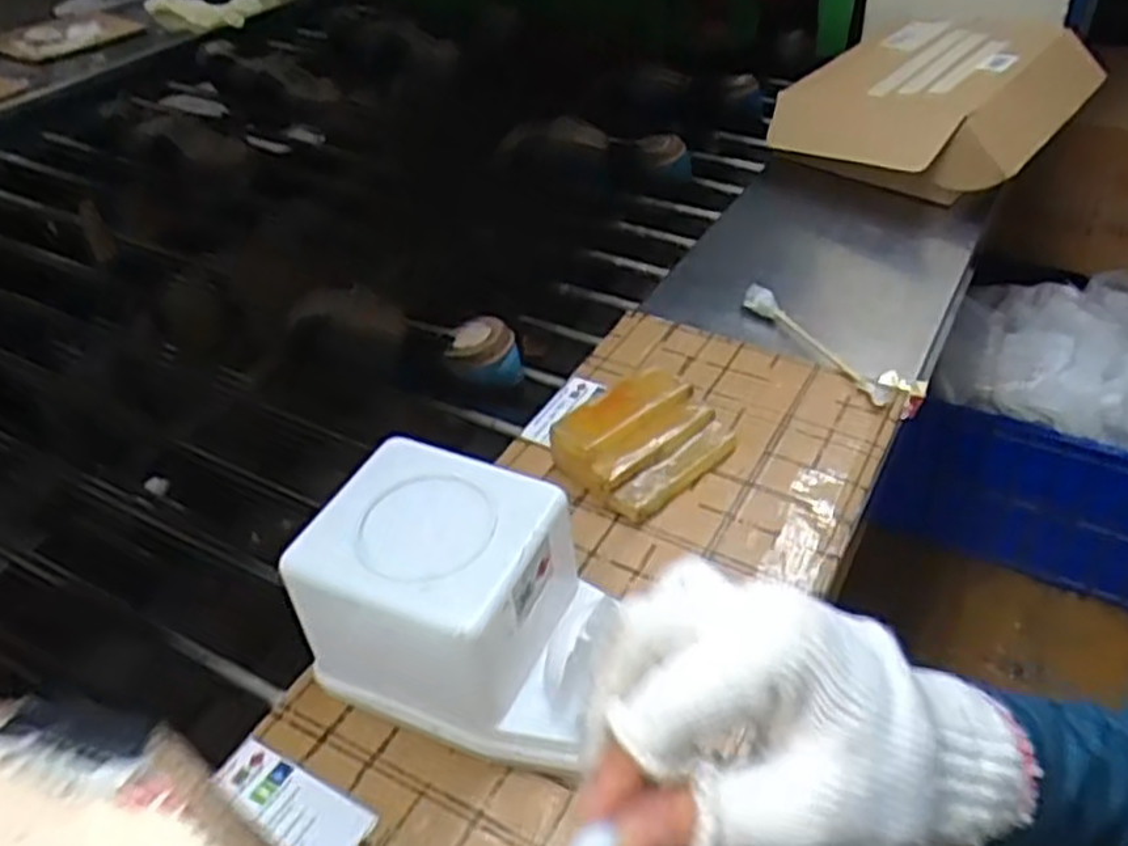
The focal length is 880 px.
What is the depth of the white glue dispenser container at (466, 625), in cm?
44.5
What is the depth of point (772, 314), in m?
0.678
